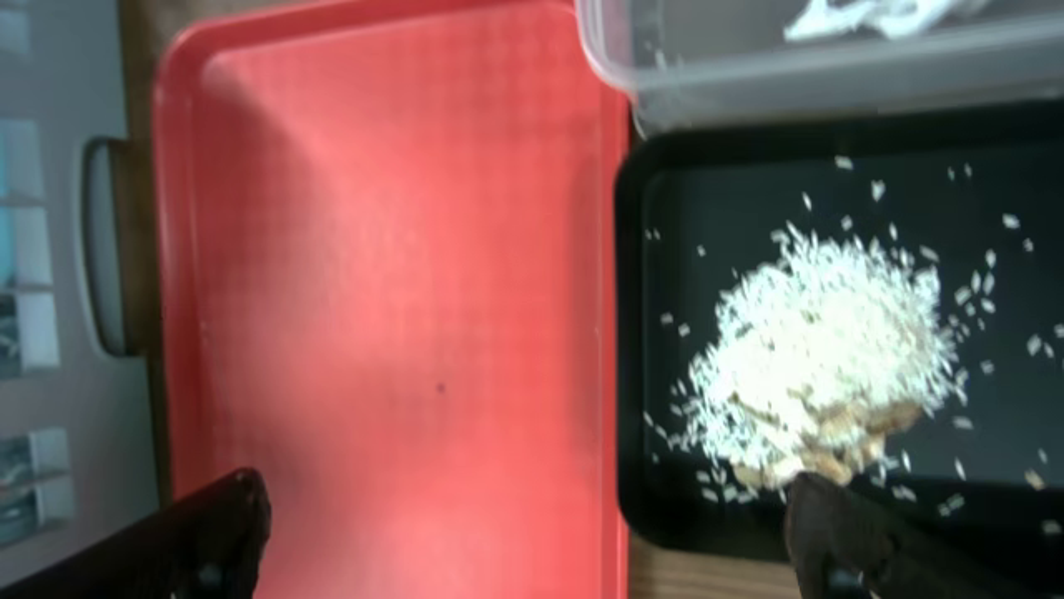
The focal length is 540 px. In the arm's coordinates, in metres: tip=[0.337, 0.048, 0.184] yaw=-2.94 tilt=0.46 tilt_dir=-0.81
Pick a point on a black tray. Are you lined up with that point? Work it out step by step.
Black tray: pixel (710, 183)
Going straight down, the gripper lands at: (615, 361)
Gap right in the image: about 0.042 m
Gap up in the image: about 0.083 m
Image right, in the arm's axes = (cos(yaw), sin(yaw)) = (cos(-2.94), sin(-2.94)) = (-0.980, -0.200)
Image up, in the arm's axes = (-sin(yaw), cos(yaw)) = (0.200, -0.980)
Move = gap right * image right + gap up * image up = 0.042 * (-0.980, -0.200) + 0.083 * (0.200, -0.980) = (-0.025, -0.090) m
Target = tip + move = (0.337, 0.048) + (-0.025, -0.090) = (0.312, -0.042) m
Length of the move = sqrt((-0.025)^2 + (-0.090)^2) = 0.093 m
Lined up (within 0.02 m)? 0.093 >= 0.02, so no
